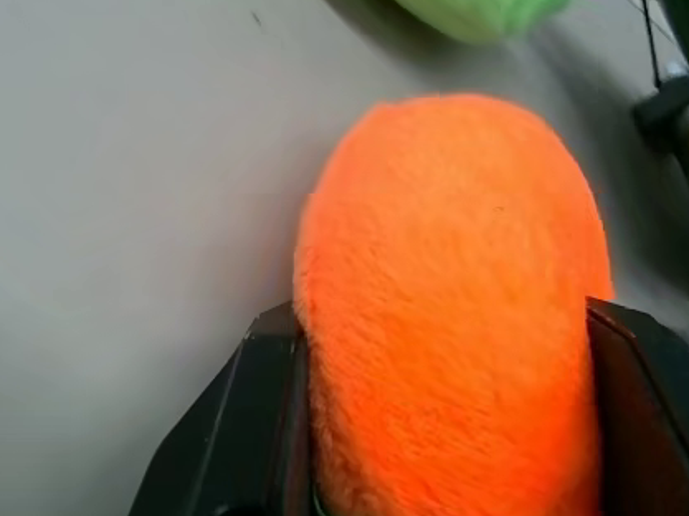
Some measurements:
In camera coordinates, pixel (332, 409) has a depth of 81 mm.
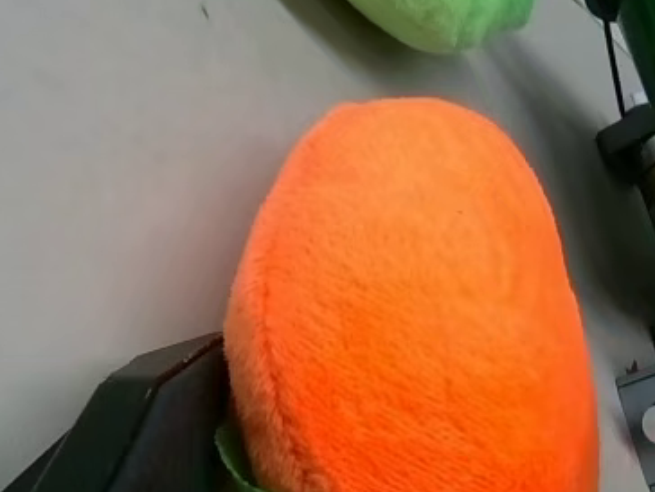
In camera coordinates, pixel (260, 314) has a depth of 88 mm.
